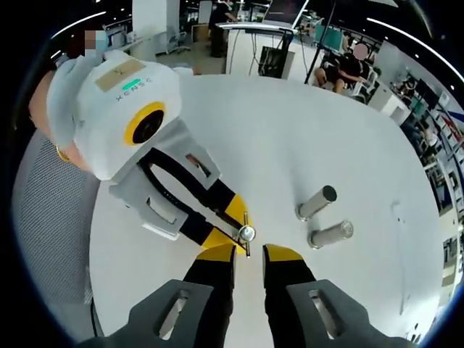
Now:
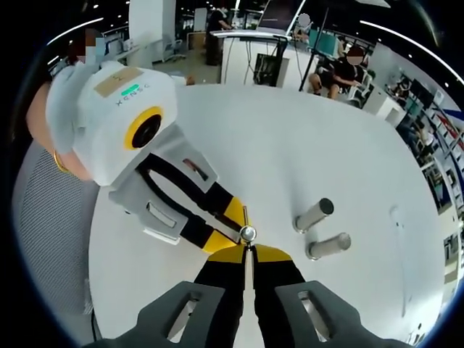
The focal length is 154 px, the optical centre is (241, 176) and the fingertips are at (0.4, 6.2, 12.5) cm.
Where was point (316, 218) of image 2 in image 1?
[319, 206]
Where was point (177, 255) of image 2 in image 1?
[177, 250]
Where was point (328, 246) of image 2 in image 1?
[330, 234]
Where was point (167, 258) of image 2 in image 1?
[168, 253]
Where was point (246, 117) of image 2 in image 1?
[251, 107]
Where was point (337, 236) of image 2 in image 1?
[339, 224]
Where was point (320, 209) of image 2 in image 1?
[323, 196]
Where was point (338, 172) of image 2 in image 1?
[342, 164]
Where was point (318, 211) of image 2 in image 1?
[321, 198]
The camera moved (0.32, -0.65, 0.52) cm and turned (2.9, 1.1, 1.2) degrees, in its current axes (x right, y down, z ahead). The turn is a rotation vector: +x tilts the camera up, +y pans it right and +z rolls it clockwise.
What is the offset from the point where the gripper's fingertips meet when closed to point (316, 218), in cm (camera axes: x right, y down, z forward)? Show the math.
Same point in image 1: (319, 206)
Lens distortion: too large to triangulate
Depth ≈ 14.6 cm
Right of the camera ≈ 8.0 cm
Down from the camera ≈ 4.5 cm
From the fingertips = (right, down, depth) - fingertips = (8.0, 4.5, 14.6) - (0.4, 6.2, 12.5) = (7.6, -1.7, 2.1) cm
Would closing now pinch that exact spot? no
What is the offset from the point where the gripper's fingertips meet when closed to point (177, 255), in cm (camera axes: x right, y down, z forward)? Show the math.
Same point in image 1: (177, 250)
Lens distortion: too large to triangulate
Depth ≈ 15.1 cm
Right of the camera ≈ -7.5 cm
Down from the camera ≈ 9.2 cm
From the fingertips = (right, down, depth) - fingertips = (-7.5, 9.2, 15.1) - (0.4, 6.2, 12.5) = (-7.9, 3.0, 2.6) cm
Would closing now pinch that exact spot? no
